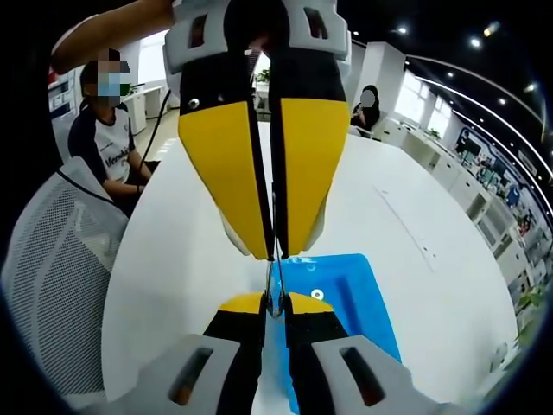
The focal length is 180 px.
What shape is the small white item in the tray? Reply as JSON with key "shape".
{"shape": "ring"}
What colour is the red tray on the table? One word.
Blue
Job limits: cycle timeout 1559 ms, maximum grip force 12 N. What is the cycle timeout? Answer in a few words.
1559 ms
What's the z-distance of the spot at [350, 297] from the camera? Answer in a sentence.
Along the camera's viewing axis, the spot at [350, 297] is 0.21m out.
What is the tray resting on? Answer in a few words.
On the white table
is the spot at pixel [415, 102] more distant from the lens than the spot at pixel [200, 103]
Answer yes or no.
yes
